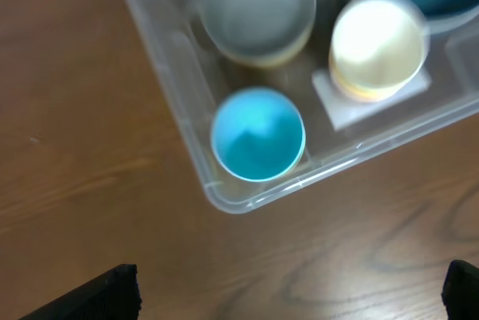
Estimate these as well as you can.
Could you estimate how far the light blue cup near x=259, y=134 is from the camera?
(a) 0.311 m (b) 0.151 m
a
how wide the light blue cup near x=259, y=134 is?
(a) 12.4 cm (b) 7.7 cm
b
